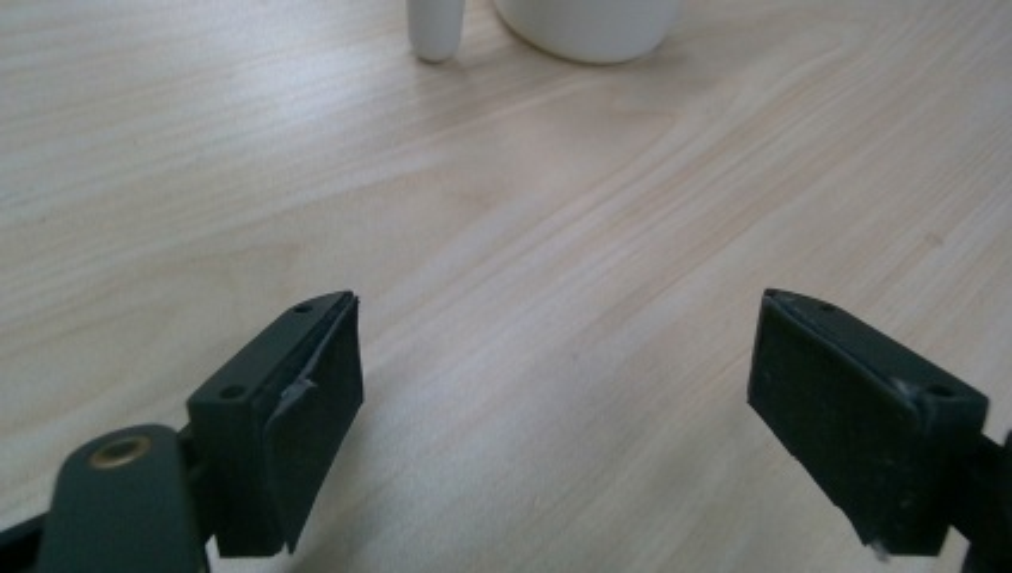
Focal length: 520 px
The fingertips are 16 millimetres off the table.
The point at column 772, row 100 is 0 millimetres above the table.
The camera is 114 millimetres above the table.
